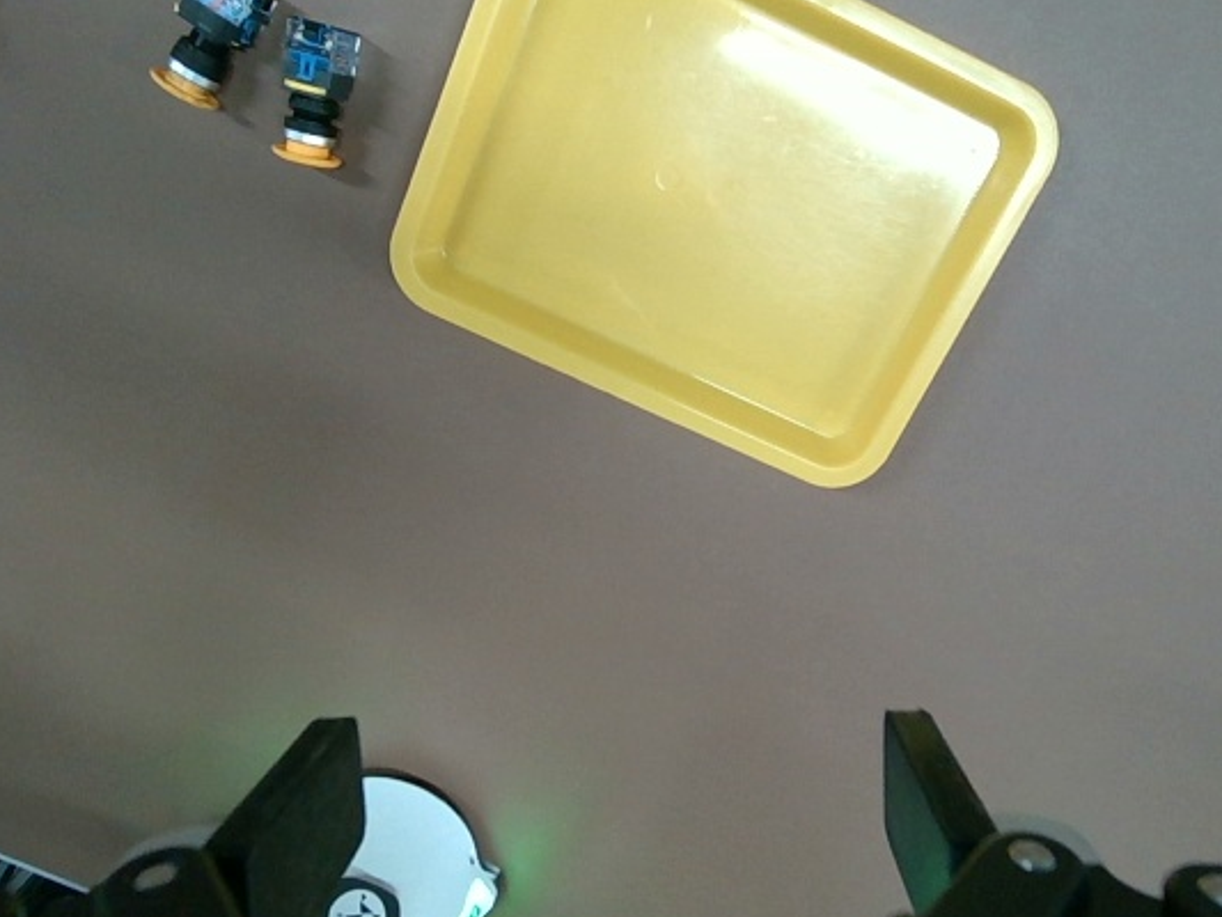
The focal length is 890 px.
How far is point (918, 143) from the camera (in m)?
0.523
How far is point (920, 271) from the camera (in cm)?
54.6
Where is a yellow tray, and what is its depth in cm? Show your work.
Position in the image: (709, 184)
Endpoints: (454, 60), (964, 315)
Apparent size = √((964 − 454)² + (315 − 60)²) = 570 px
Real size ≈ 32.9 cm
Distance from the camera = focal length × real size ÷ apparent size = 890 × 32.9 ÷ 570 = 51.4 cm
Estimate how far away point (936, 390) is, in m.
0.567
